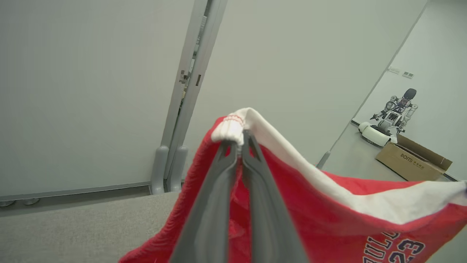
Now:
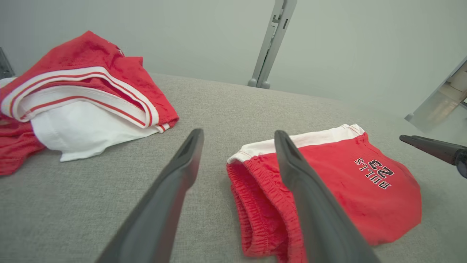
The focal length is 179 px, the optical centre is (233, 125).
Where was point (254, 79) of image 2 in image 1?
[165, 147]
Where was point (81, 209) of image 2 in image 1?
out of view
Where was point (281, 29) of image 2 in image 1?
[194, 86]
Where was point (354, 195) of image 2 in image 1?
out of view
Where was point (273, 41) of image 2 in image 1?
[184, 101]
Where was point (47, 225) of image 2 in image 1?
out of view
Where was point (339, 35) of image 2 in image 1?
[260, 92]
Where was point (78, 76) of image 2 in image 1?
out of view
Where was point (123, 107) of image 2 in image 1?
out of view
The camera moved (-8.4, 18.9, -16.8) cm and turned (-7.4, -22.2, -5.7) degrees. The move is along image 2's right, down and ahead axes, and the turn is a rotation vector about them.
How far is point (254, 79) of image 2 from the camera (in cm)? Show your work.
Match in image 1: (165, 147)
Lens distortion: small
Corrected for the turn = (165, 147) rotated by (7.4, 22.2, 5.7) degrees = (237, 120)
Parallax in y = 120 - 79 = 41 px
Pixels from centre = 120 - 125 = -5 px
Depth = (focal length * move down - pixels from centre * move ahead) / parallax = (179 * 18.9 - (-5) * (-16.8)) / 41 = (3383.1 - 84) / 41 = 3299.1 / 41 = 80.5 cm
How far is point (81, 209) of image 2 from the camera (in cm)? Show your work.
Match in image 1: out of view, so can't triangulate
Depth by eye ≈ 16.5 cm
